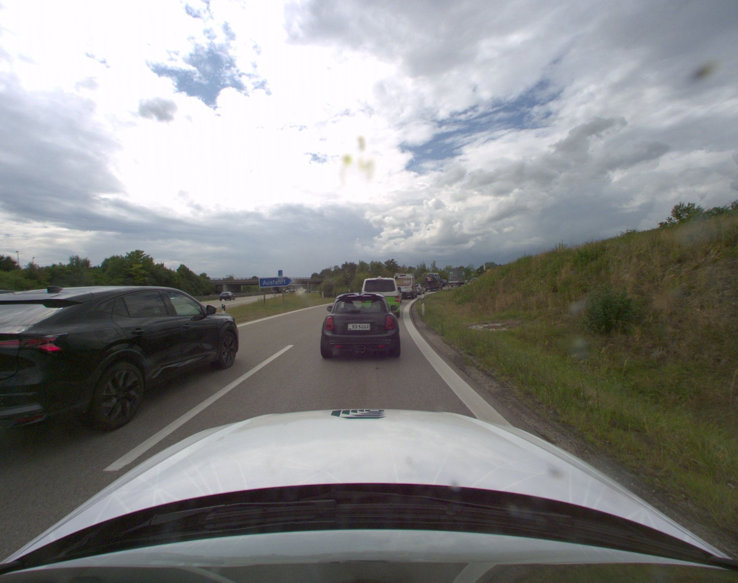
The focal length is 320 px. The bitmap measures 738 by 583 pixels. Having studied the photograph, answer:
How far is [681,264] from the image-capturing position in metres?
9.04

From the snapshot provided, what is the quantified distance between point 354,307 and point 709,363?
6.85 metres

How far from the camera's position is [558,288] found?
1266 centimetres

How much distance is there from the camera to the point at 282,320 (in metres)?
15.1

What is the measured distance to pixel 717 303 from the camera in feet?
22.8

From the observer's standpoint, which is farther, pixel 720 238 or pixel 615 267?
pixel 615 267

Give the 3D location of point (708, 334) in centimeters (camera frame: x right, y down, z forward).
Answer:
(621, 78, 629)

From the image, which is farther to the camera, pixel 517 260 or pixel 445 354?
pixel 517 260

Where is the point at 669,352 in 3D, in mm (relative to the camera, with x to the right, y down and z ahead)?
(5897, 1178, 6723)

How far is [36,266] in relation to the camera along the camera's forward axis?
49.0 meters

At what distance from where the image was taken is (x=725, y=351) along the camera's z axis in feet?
18.6

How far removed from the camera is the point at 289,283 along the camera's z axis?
107ft

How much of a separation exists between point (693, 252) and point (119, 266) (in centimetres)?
8478

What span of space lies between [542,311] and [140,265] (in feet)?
269

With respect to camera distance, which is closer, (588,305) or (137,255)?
(588,305)

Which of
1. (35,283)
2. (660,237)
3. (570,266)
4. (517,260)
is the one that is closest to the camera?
(660,237)

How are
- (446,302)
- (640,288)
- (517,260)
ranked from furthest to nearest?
(446,302)
(517,260)
(640,288)

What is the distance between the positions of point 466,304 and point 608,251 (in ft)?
33.8

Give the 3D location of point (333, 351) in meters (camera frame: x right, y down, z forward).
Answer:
(-0.78, 1.27, 6.97)

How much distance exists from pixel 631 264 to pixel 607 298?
3232 mm

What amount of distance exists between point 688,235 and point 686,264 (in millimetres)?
1844

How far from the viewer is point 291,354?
746cm

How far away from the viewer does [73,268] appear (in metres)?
54.0
